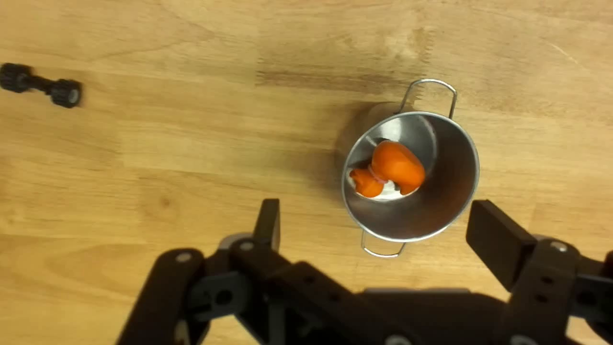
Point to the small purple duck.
I don't see a small purple duck.
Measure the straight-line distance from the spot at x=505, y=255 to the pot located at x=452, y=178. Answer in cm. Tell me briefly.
Approximately 15.6 cm.
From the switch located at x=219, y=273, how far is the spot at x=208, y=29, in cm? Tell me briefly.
I don't see the switch anywhere in the frame.
